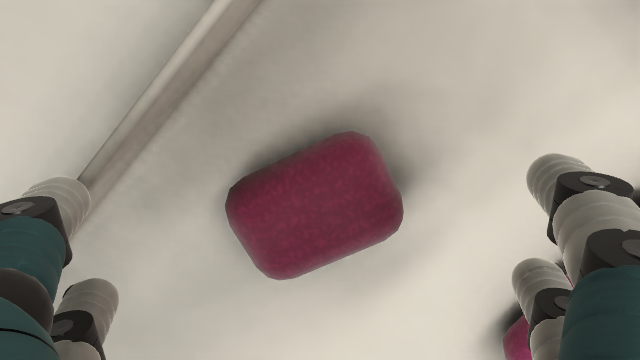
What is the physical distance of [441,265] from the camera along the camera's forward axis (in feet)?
0.677

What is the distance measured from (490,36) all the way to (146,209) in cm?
16.6

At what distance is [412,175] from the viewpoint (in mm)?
189

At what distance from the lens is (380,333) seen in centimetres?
22.2

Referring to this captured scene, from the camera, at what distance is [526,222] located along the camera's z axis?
0.649 ft

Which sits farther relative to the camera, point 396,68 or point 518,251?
point 518,251

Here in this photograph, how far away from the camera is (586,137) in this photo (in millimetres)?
183

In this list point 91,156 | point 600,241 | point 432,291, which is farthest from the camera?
point 432,291

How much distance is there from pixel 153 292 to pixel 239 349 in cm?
5.5

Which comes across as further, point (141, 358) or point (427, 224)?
point (141, 358)

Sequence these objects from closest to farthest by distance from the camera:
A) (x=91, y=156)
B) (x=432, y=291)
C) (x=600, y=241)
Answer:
(x=600, y=241) < (x=91, y=156) < (x=432, y=291)

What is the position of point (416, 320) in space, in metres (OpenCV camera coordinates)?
(0.050, 0.073, 0.219)

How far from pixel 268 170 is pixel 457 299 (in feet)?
0.396

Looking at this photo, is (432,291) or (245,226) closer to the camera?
(245,226)

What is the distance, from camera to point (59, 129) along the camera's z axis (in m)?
0.184

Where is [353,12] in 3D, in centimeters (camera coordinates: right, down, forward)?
(1.3, -6.5, 16.3)

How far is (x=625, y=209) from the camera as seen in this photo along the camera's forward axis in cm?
8.9

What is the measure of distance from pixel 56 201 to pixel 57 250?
1.7 cm

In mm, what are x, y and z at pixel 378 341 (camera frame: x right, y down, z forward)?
(31, 86, 224)

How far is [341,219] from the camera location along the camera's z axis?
163mm

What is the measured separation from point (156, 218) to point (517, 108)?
0.168 metres

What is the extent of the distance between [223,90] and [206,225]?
0.211 feet

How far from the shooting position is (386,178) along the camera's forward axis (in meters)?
0.164
